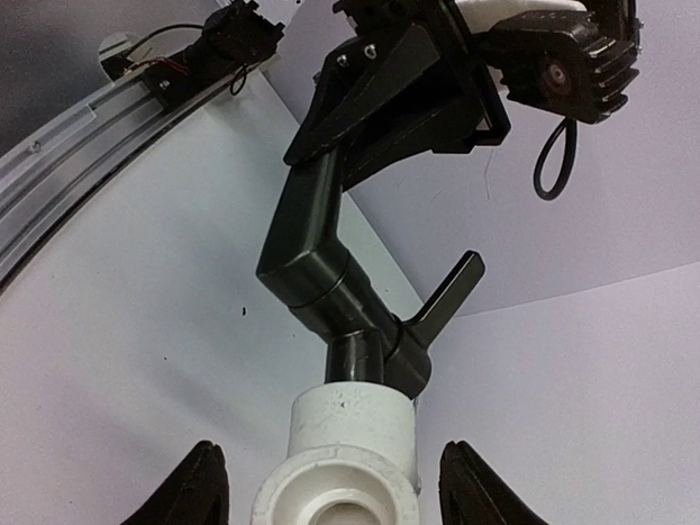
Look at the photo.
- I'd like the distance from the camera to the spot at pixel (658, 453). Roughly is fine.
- 47 cm
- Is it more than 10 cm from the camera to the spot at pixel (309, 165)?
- Yes
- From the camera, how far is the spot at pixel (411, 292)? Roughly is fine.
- 91 cm
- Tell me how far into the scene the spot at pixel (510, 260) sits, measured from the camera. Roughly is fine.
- 82 cm
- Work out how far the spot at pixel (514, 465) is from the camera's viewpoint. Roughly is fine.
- 62 cm
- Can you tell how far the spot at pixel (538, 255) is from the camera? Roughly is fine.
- 79 cm
